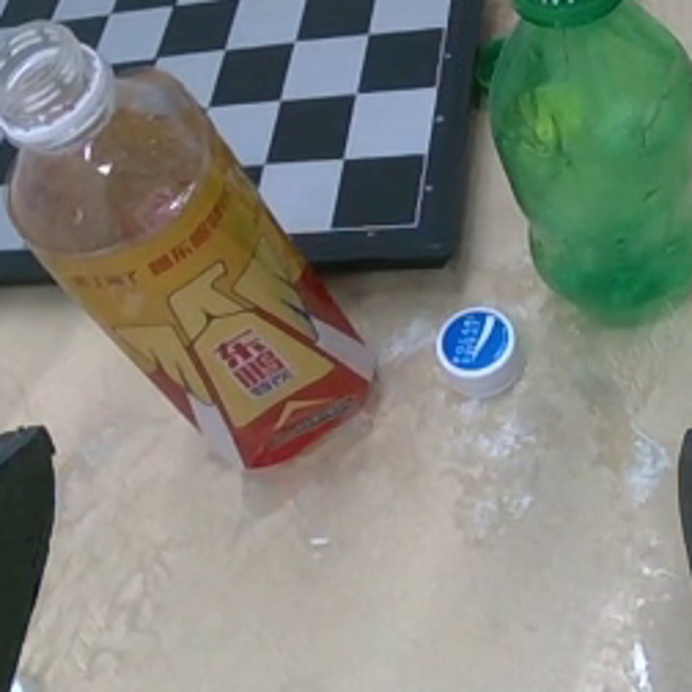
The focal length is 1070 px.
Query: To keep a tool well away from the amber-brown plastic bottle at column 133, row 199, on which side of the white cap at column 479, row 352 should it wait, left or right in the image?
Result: Right.
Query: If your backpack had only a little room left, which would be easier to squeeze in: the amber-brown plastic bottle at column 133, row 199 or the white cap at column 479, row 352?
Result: The white cap.
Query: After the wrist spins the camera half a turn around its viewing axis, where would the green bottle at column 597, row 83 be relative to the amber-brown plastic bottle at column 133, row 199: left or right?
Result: Left.
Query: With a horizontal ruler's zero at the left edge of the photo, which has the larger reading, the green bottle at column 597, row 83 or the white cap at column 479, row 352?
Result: The green bottle.
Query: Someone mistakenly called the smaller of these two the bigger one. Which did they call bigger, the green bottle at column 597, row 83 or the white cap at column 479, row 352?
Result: The white cap.
